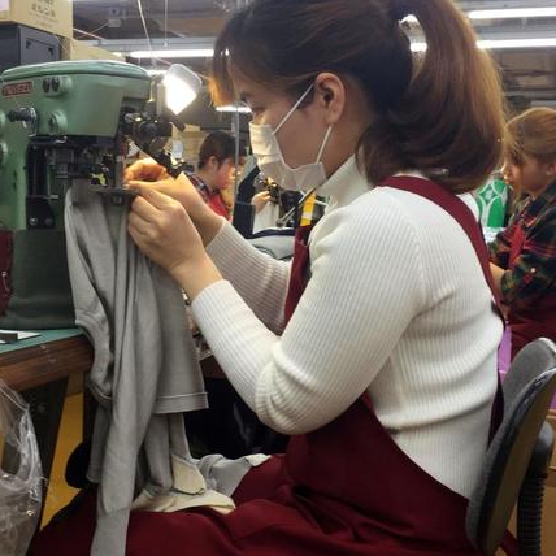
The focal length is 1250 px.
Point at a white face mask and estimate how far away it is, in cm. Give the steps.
Position in the image: (277, 159)
Edge pixels: (252, 121), (312, 189)
Apparent size = √((312 - 252)² + (189 - 121)²) = 91 px
Physical size ≈ 14.1 cm
Distance = focal length × physical size / apparent size = 1250 × 14.1 / 91 = 193.7 cm
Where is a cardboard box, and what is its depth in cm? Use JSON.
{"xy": [3, 1], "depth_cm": 400.7}
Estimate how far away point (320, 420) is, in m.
1.723
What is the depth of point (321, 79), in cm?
183.1
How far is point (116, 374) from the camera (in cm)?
176.9
